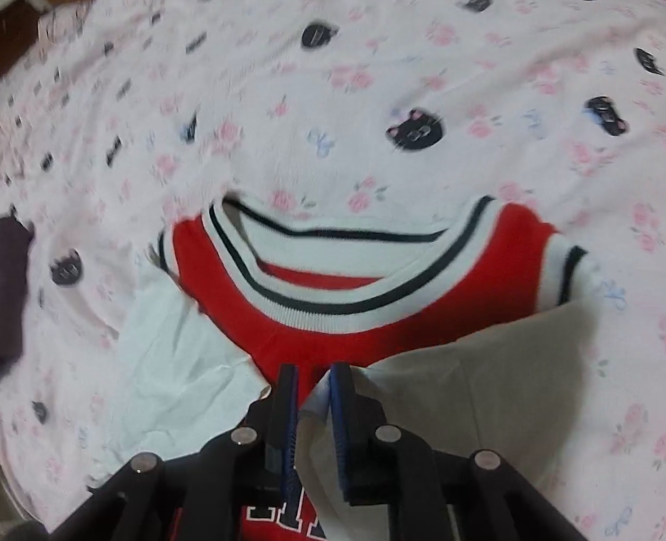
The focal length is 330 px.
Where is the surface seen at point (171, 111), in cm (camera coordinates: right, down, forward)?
(-14.2, -14.6, 24.3)

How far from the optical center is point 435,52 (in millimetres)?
178

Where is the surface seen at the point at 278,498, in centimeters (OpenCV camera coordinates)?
(-1.2, 5.5, 6.4)

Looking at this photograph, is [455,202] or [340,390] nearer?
[340,390]

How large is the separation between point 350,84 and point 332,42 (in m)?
0.06

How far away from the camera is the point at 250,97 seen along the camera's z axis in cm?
20.8

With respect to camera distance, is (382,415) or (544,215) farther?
(544,215)

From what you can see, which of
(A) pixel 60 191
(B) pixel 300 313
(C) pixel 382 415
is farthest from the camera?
(A) pixel 60 191

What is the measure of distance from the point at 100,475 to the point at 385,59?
1.192ft

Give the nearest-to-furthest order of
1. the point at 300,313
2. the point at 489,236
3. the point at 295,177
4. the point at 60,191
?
the point at 489,236, the point at 300,313, the point at 295,177, the point at 60,191

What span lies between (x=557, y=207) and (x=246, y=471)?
0.17m

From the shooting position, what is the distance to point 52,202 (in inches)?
11.99

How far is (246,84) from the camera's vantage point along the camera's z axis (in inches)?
8.46

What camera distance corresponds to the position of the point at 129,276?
19.3 centimetres

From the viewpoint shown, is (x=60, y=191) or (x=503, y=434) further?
(x=60, y=191)

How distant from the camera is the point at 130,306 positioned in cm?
18.7

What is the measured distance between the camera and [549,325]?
0.10 meters

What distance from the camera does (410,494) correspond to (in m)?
0.06

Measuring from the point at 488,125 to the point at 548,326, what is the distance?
11.6 cm

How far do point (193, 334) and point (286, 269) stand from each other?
6.0 centimetres

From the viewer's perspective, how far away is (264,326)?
15.1 cm

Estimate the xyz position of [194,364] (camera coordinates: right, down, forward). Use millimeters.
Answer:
(-71, 48, 152)

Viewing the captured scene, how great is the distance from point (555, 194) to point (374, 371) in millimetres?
127
